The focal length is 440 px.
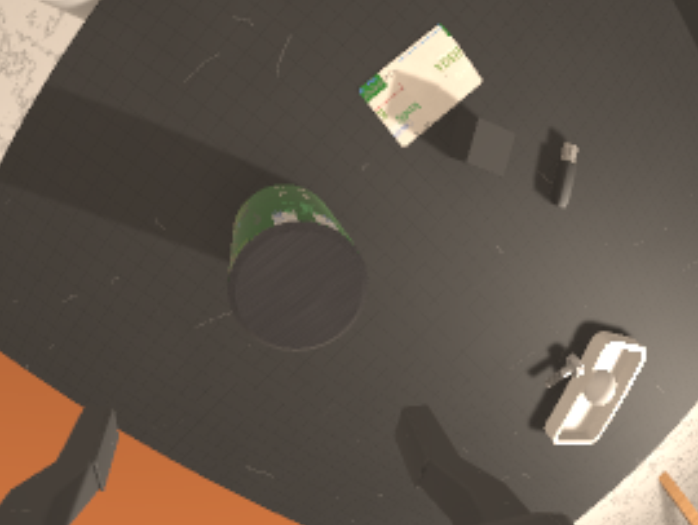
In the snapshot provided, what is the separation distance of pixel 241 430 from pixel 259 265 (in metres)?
0.234

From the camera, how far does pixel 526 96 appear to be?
32.9 cm

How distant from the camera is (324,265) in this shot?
0.730ft

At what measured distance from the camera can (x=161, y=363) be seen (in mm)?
341

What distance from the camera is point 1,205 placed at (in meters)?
0.265

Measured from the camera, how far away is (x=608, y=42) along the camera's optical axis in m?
0.327

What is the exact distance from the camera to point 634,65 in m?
0.340

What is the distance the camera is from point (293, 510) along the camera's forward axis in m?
0.437

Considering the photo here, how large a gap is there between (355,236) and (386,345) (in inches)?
4.03

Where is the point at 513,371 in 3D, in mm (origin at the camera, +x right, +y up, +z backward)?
(170, -104, -423)

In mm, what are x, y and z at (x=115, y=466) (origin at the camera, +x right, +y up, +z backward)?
(-270, -245, -433)

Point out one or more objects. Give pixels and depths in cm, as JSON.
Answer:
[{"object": "plug", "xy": [564, 177], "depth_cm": 34.4}, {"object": "card", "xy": [420, 86], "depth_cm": 30.9}, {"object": "ball", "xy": [601, 386], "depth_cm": 41.6}]

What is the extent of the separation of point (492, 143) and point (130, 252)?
27.8cm

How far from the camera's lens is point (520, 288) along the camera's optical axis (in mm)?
389
